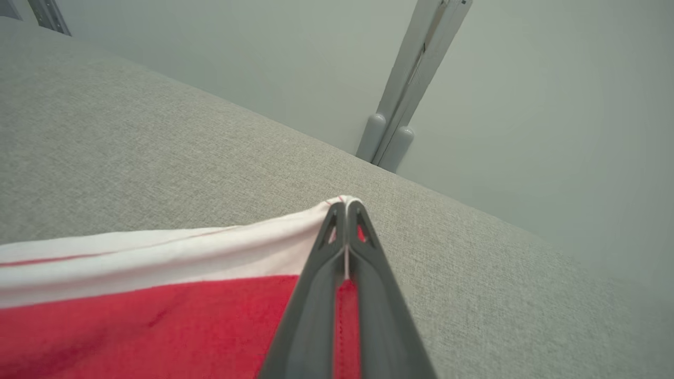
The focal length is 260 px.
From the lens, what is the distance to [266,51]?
550 mm

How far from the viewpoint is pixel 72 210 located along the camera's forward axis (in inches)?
6.25

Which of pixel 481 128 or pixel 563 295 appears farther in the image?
pixel 481 128

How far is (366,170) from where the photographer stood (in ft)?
0.853

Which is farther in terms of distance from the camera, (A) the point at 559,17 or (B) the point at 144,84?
(A) the point at 559,17

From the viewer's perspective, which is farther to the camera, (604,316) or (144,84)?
(144,84)

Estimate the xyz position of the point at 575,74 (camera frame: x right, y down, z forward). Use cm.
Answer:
(36.1, -17.4, 37.8)

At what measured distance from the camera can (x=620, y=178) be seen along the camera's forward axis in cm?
44.1

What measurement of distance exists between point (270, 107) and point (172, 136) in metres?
0.455

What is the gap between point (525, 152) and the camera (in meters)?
0.484

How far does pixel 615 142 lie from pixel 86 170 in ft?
2.251

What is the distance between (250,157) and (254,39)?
1.438 ft

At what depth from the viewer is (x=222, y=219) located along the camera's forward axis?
181 millimetres

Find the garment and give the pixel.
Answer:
(158, 310)

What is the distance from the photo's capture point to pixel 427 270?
196 millimetres

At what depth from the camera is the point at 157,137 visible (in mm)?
217

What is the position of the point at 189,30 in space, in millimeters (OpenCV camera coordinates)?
(-340, -366, 584)

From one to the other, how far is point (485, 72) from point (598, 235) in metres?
0.435

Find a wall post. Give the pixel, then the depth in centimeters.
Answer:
(405,106), 51.9 centimeters
